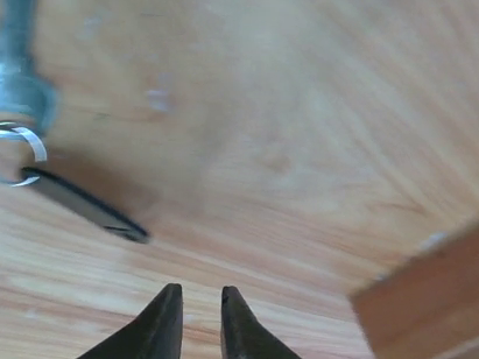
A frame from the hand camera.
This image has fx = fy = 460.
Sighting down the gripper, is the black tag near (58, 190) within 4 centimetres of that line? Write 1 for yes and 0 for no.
0
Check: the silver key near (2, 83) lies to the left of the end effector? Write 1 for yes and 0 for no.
1
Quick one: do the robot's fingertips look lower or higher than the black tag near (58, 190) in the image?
lower
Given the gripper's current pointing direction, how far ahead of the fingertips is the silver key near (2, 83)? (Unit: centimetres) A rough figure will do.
2
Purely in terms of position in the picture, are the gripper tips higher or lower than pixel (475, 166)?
lower
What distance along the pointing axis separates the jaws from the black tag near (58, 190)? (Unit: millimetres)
22
